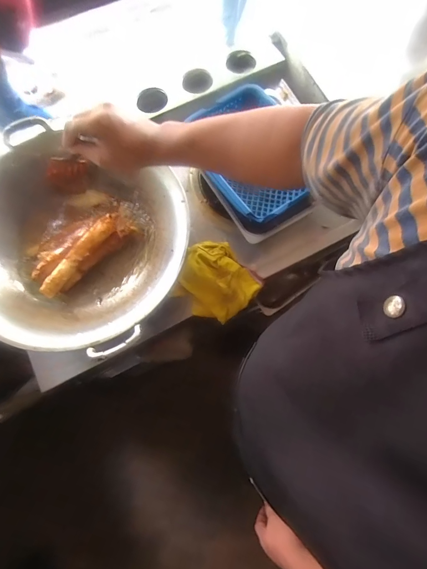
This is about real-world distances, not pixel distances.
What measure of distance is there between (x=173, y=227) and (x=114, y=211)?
6.98 inches

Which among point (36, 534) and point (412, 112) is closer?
point (412, 112)

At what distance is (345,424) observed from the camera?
0.25 metres

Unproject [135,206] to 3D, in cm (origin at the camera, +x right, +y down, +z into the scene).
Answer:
(-18.0, -17.9, 76.1)

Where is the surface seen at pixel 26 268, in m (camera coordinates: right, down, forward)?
(-0.407, -0.036, 0.723)

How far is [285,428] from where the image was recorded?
12.90 inches

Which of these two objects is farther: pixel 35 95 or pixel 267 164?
pixel 35 95

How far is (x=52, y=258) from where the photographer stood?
0.70 metres

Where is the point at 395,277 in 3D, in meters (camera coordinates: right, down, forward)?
(0.120, -0.005, 0.219)

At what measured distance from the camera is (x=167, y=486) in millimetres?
1485

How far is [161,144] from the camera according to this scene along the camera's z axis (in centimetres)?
46.3

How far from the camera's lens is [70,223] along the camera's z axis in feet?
2.42

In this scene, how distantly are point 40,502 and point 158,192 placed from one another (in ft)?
4.33

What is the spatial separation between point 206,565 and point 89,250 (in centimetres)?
131.1

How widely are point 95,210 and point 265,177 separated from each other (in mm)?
439

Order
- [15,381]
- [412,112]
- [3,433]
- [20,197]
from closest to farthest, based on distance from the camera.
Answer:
1. [412,112]
2. [20,197]
3. [15,381]
4. [3,433]

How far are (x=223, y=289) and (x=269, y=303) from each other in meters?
0.41

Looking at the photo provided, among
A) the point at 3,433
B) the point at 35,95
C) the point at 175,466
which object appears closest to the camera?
the point at 3,433

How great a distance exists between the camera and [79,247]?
27.21 inches

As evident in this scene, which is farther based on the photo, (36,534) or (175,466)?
(175,466)

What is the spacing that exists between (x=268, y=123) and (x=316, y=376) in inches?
12.63

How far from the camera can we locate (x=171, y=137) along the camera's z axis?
458 millimetres

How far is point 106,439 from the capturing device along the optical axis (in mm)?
1537
